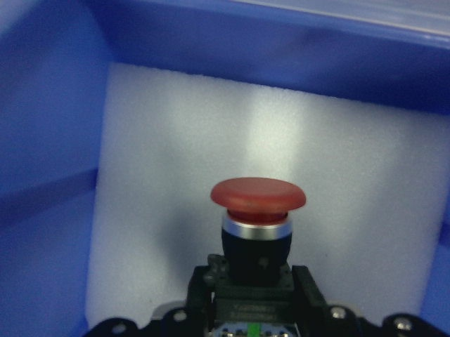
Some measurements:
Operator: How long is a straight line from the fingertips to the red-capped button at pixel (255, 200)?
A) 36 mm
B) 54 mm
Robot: B)
